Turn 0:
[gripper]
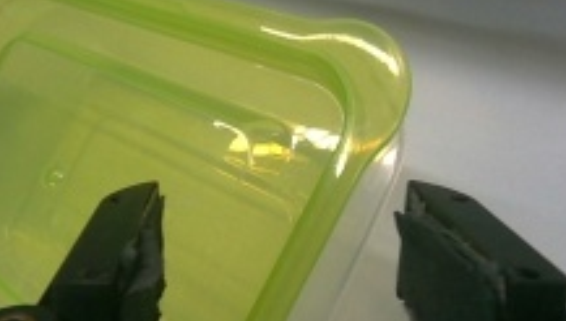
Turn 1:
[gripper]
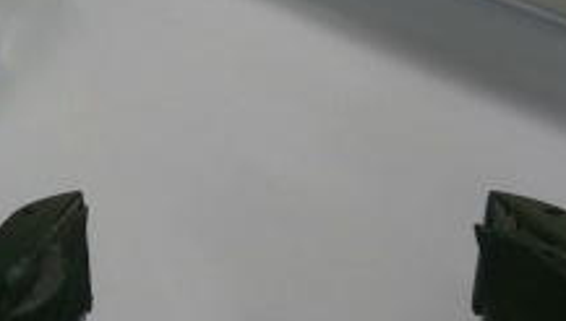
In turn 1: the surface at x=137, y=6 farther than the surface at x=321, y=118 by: 58 millimetres.
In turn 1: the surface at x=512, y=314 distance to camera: 92 millimetres.
